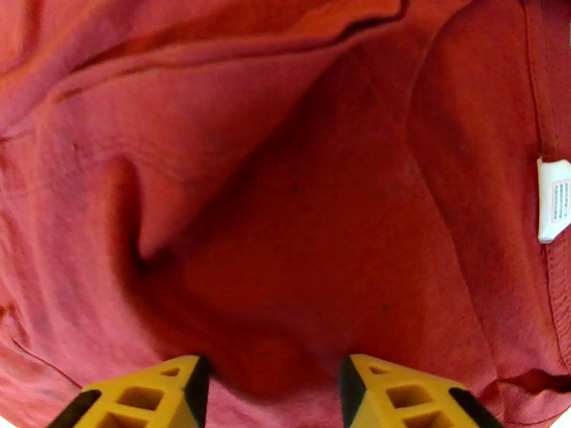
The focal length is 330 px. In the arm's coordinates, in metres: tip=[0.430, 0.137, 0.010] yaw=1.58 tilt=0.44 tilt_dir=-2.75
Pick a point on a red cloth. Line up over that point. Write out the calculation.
Red cloth: at (264, 157)
Where the gripper would land: (272, 356)
Offset right in the image: about -0.001 m
Offset up in the image: about 0.060 m
Image right, in the arm's axes = (cos(yaw), sin(yaw)) = (cos(1.58), sin(1.58)) = (-0.009, 1.000)
Image up, in the arm's axes = (-sin(yaw), cos(yaw)) = (-1.000, -0.009)
Move = offset right * image right + offset up * image up = -0.001 * (-0.009, 1.000) + 0.060 * (-1.000, -0.009) = (-0.060, -0.002) m
Goal = tip + move = (0.430, 0.137) + (-0.060, -0.002) = (0.370, 0.135) m
Distance to move = sqrt((-0.060)^2 + (-0.002)^2) = 0.060 m
Lined up before the move (within 0.02 m)? 0.060 >= 0.02, so no
